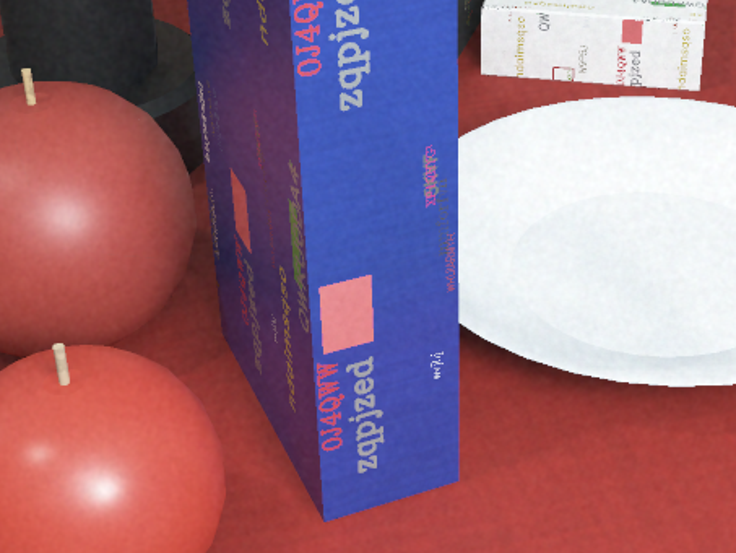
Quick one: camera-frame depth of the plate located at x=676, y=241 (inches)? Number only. 20.3
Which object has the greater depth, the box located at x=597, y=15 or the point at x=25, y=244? box located at x=597, y=15
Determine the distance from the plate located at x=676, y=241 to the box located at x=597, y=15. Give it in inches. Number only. 4.7
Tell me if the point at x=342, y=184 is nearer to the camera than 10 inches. no
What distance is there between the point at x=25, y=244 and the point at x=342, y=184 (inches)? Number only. 4.3
